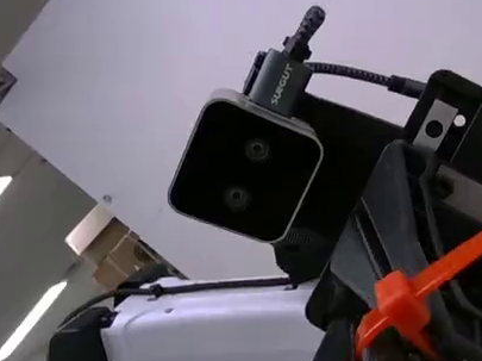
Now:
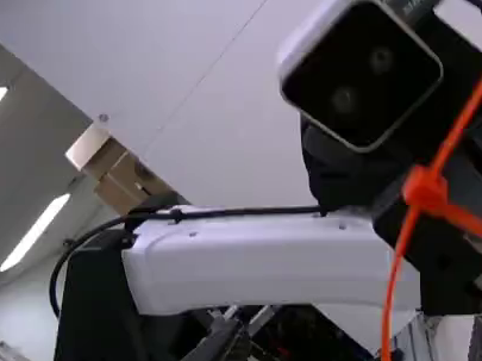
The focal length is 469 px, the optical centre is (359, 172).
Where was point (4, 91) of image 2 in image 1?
[8, 180]
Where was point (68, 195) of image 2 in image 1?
[65, 283]
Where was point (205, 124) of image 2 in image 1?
hidden
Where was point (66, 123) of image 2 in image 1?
[69, 208]
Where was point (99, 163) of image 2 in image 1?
[98, 248]
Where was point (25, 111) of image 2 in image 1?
[28, 198]
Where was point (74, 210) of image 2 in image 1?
[70, 297]
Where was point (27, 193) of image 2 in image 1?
[24, 281]
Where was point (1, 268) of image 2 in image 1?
out of view
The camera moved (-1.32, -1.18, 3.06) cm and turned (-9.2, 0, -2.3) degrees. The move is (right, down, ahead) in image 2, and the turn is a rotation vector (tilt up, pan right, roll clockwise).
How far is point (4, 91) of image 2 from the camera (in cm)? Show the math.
Match in image 1: (8, 180)
Lens distortion: too large to triangulate
Depth ≈ 275.6 cm
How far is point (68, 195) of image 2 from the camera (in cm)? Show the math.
Match in image 1: (65, 283)
Lens distortion: small
Corrected for the turn = (65, 283) rotated by (9.2, 0, 2.3) degrees = (69, 194)
Parallax in x = 69 - 68 = 1 px, too small to triangulate
Depth ≈ 414.1 cm
